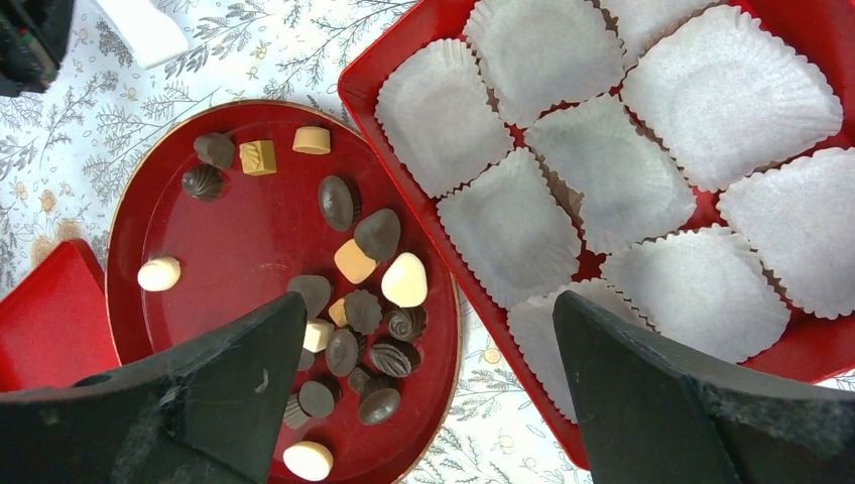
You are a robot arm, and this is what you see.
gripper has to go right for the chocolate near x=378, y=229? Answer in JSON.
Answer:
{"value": false}
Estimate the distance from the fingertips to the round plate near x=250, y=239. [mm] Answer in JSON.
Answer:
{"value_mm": 234}
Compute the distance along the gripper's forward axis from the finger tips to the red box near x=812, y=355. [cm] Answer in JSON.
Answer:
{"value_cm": 1.0}
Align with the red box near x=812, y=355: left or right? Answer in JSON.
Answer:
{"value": "right"}
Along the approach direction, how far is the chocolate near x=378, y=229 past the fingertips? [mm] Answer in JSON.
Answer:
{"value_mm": 107}
